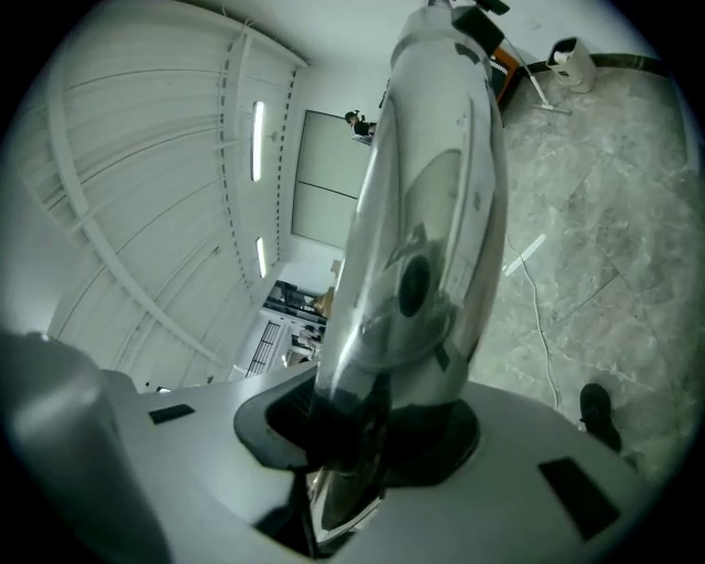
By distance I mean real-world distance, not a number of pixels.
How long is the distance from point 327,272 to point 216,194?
4415 millimetres

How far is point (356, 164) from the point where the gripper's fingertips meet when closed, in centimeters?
435.7

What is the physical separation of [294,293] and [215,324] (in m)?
5.07

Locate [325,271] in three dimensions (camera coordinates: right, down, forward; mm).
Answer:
(-1034, -412, 6051)

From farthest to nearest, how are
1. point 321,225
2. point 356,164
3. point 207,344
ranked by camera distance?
point 321,225 > point 356,164 > point 207,344

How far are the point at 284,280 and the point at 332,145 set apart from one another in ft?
17.22

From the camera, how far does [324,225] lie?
15.660 feet

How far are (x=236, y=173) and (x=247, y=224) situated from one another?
1.20 meters

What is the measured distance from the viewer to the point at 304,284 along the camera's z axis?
22.166ft

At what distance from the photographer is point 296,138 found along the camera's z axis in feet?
9.79

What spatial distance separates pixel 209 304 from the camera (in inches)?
96.60

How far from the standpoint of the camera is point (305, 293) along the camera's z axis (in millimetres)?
7676

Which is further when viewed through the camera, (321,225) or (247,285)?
(321,225)

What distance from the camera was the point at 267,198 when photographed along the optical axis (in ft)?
11.12

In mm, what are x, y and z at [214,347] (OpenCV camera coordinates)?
(-2894, 1346, 2742)

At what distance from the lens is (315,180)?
381.9cm

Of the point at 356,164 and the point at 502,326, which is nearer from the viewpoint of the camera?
the point at 502,326

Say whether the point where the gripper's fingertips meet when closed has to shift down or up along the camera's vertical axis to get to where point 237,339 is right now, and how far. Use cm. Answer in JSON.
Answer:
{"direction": "down", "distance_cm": 143.4}

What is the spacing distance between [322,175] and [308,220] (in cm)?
141.3

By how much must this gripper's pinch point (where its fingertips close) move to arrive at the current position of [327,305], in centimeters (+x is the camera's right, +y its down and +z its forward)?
(-92.7, 77.2, 580.6)

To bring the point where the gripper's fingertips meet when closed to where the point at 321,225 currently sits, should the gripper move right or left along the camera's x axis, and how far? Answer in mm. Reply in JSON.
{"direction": "left", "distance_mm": 967}

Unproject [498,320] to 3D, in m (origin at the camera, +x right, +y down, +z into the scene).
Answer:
(0.765, 0.197, 0.709)

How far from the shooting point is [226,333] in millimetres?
3170

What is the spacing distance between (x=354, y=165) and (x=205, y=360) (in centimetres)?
523.1

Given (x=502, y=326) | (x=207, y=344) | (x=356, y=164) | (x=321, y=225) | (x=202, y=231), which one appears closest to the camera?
(x=502, y=326)

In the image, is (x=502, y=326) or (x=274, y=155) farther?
(x=274, y=155)

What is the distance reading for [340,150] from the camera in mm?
3225
